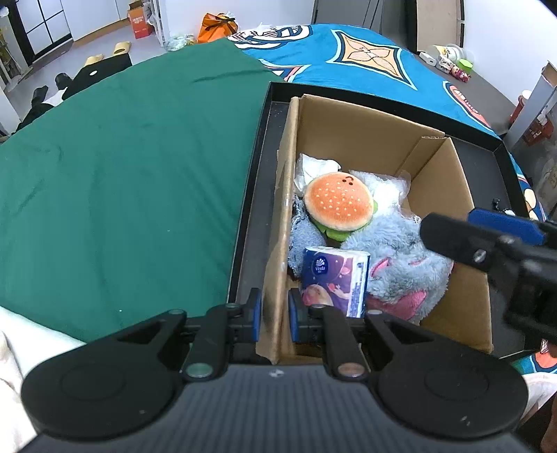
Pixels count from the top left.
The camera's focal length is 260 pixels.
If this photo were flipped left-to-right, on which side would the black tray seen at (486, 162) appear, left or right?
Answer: Left
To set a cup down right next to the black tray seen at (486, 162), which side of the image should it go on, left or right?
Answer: Right
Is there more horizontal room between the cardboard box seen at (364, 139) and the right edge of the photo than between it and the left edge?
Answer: No
